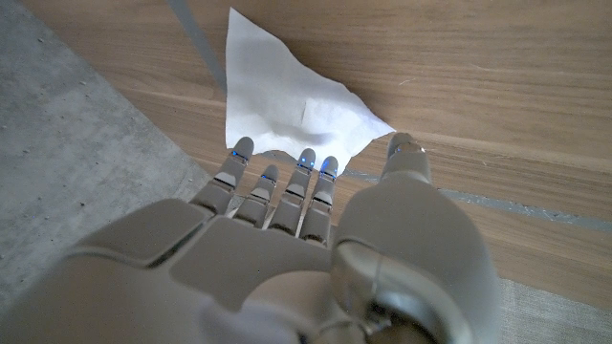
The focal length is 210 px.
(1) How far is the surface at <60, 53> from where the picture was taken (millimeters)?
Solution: The camera is 256 mm from the surface at <60, 53>.
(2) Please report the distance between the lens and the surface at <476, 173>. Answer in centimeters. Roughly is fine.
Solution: Roughly 20 cm from the viewpoint.
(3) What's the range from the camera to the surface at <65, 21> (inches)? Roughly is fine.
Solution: Looks like 9 in.
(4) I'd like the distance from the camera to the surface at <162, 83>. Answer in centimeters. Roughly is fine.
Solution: Approximately 26 cm.
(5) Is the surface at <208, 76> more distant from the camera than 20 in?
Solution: No.
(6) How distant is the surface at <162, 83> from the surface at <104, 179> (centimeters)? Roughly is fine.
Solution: Roughly 18 cm.
